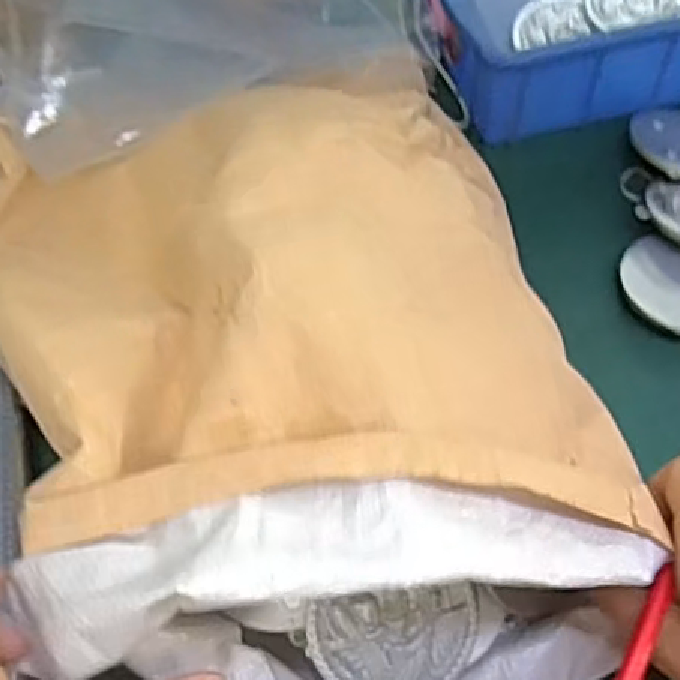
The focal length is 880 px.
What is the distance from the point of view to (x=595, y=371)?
469 millimetres

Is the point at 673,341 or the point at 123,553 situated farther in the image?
the point at 673,341

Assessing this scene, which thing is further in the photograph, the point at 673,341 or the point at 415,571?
the point at 673,341

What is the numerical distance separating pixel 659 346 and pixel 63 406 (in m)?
0.308

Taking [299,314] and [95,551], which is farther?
[299,314]

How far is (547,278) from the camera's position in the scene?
502 mm

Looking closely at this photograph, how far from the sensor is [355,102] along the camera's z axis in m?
0.477

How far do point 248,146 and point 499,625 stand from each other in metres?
0.246

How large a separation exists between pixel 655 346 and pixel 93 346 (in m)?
0.290

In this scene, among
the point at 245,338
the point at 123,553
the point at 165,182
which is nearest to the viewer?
the point at 123,553

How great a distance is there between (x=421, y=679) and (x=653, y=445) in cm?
18.1

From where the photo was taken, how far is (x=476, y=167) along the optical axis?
1.685ft

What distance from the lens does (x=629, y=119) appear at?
55.3 cm

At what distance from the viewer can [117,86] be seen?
0.531m

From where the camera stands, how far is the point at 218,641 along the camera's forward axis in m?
0.350

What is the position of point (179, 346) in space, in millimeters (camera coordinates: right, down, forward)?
(-68, 4, 389)

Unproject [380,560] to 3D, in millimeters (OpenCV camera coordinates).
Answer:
(13, 72, 277)

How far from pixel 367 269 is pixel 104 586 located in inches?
6.11

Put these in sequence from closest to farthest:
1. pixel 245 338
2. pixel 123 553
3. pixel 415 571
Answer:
1. pixel 415 571
2. pixel 123 553
3. pixel 245 338

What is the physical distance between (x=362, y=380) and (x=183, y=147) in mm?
202

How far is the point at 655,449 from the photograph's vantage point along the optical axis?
447 millimetres

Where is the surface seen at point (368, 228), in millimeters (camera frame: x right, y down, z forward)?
(13, -46, 389)

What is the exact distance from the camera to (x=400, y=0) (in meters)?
0.559
